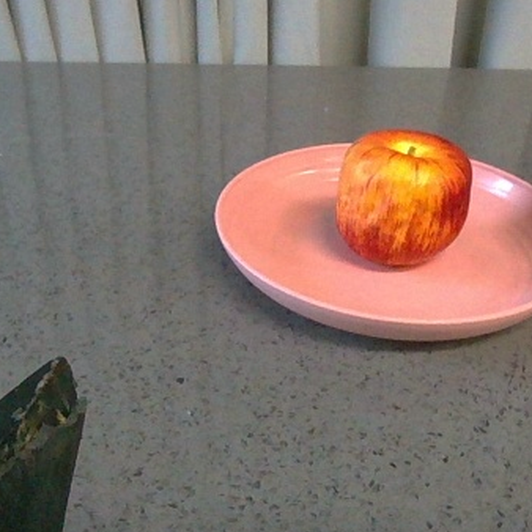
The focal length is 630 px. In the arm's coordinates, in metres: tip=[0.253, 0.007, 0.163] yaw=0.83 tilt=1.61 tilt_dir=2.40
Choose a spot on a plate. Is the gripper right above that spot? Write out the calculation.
Plate: at (493, 280)
Where the gripper would land: below the image
Offset right in the image ≈ 0.110 m
Offset up in the image ≈ 0.197 m
Image right, in the arm's axes = (cos(yaw), sin(yaw)) = (cos(0.83), sin(0.83)) = (0.675, 0.738)
Image up, in the arm's axes = (-sin(yaw), cos(yaw)) = (-0.738, 0.675)
Move = offset right × image right + offset up × image up = 0.110 × (0.675, 0.738) + 0.197 × (-0.738, 0.675) = (-0.071, 0.214) m
New position = tip + move = (0.253, 0.007) + (-0.071, 0.214) = (0.182, 0.221) m
Length of the move = √((-0.071)² + 0.214²) = 0.225 m
Lined up (within 0.02 m)? 0.225 ≥ 0.02, so no
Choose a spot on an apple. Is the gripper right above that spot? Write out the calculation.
Apple: at (403, 199)
Where the gripper would land: below the image
Offset right in the image ≈ 0.056 m
Offset up in the image ≈ 0.191 m
Image right, in the arm's axes = (cos(yaw), sin(yaw)) = (cos(0.83), sin(0.83)) = (0.675, 0.738)
Image up, in the arm's axes = (-sin(yaw), cos(yaw)) = (-0.738, 0.675)
Move = offset right × image right + offset up × image up = 0.056 × (0.675, 0.738) + 0.191 × (-0.738, 0.675) = (-0.103, 0.170) m
New position = tip + move = (0.253, 0.007) + (-0.103, 0.170) = (0.150, 0.177) m
Length of the move = √((-0.103)² + 0.170²) = 0.199 m
Lined up (within 0.02 m)? 0.199 ≥ 0.02, so no
